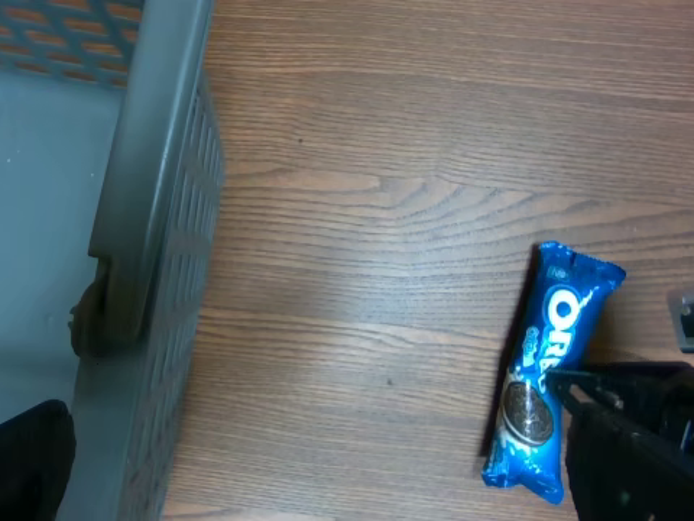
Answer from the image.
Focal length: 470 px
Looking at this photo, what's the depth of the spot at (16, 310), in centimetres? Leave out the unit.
36.5
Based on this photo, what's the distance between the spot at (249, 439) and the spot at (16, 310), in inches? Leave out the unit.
8.6
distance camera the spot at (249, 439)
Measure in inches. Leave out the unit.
15.1
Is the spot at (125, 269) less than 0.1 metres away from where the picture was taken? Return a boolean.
False
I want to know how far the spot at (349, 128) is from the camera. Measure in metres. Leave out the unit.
0.400
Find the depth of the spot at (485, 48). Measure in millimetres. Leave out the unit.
412
